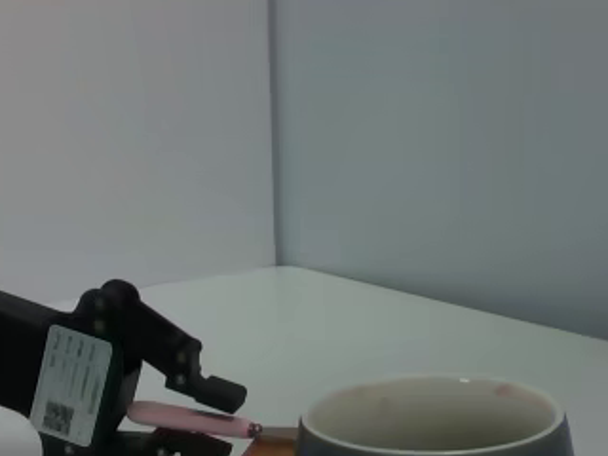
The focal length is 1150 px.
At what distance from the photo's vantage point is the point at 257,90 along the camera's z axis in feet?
3.38

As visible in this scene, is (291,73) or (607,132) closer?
(607,132)

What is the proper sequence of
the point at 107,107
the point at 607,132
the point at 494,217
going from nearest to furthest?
1. the point at 607,132
2. the point at 494,217
3. the point at 107,107

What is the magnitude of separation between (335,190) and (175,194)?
13.7cm

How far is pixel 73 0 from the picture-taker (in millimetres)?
916

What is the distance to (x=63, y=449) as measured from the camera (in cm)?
50.3

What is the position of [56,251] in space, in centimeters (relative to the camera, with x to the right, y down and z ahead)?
(-20.1, 2.0, 93.8)

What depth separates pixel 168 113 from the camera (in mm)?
980

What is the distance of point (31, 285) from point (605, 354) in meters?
0.46

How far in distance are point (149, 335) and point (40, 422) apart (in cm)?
6.0

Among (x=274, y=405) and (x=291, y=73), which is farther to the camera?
(x=291, y=73)

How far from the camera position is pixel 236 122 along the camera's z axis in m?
1.02

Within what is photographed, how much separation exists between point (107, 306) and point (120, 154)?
1.587ft

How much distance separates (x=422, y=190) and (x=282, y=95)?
197 millimetres

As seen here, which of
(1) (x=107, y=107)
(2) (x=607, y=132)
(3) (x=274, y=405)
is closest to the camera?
(3) (x=274, y=405)

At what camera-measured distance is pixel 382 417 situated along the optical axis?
365 millimetres

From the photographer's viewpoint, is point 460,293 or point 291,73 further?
point 291,73

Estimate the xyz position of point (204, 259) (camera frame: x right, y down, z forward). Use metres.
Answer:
(-0.089, 0.028, 1.022)

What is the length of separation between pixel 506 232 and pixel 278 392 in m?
0.24

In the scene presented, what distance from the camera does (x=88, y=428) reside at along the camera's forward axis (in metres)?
0.49

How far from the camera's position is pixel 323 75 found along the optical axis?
0.98m

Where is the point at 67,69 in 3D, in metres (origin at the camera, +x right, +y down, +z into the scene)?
(-0.186, -0.124, 0.921)

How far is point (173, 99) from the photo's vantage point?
0.98 metres
